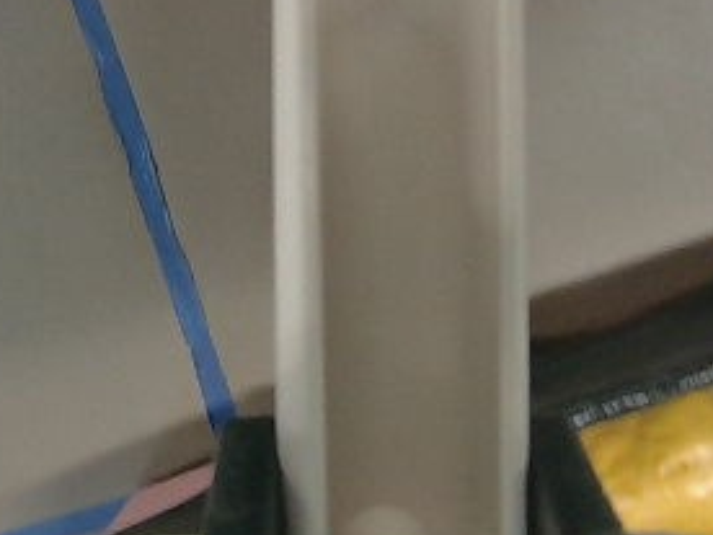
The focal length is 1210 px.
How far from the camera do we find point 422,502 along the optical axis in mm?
153

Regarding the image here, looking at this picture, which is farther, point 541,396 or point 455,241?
point 541,396

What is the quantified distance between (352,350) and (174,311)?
0.297 metres

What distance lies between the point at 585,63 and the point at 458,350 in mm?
292

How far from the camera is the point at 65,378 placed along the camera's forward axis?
1.466 feet

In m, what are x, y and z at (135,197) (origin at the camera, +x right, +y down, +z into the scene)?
(-0.080, -0.025, 0.434)

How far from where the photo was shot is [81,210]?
43.5 centimetres

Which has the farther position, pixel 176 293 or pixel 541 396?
pixel 176 293

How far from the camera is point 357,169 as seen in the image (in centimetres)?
15.2

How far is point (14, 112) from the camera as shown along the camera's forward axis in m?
0.428

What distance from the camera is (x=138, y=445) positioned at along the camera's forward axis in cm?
45.2

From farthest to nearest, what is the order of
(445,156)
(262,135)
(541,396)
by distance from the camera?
(262,135) → (541,396) → (445,156)

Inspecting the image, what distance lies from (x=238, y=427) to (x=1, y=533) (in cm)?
33.7

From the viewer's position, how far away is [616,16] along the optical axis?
42.2 cm

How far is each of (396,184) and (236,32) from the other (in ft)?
0.931

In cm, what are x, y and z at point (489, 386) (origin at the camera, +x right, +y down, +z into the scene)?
(1.6, 1.4, 14.9)

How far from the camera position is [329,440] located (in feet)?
0.500

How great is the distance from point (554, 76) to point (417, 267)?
0.944 ft

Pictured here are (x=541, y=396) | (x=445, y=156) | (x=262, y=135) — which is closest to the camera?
(x=445, y=156)

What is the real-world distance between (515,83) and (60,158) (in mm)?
309

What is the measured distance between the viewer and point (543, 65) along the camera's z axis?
1.395 feet

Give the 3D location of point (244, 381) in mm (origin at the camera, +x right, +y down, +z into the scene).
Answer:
(-41, 42, 447)
